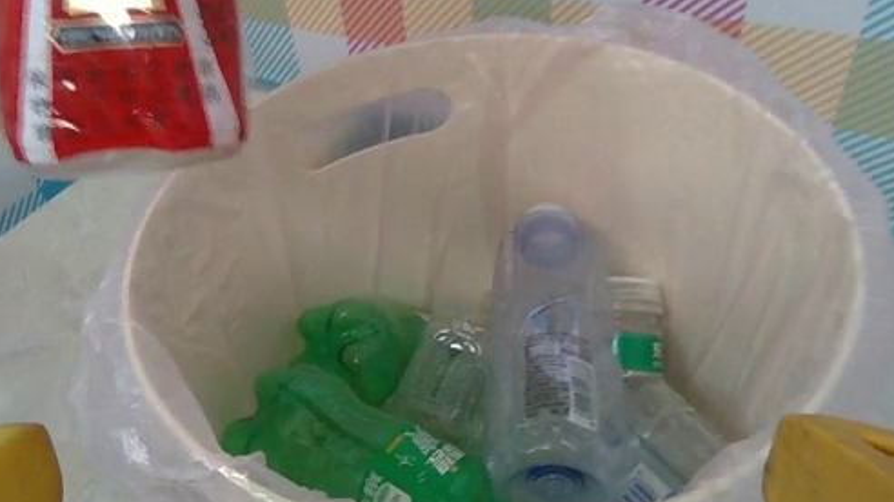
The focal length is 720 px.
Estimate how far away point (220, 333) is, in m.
0.337
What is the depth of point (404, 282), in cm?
44.8
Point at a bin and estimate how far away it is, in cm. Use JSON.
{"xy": [384, 173], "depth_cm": 40.3}
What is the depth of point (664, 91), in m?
0.329
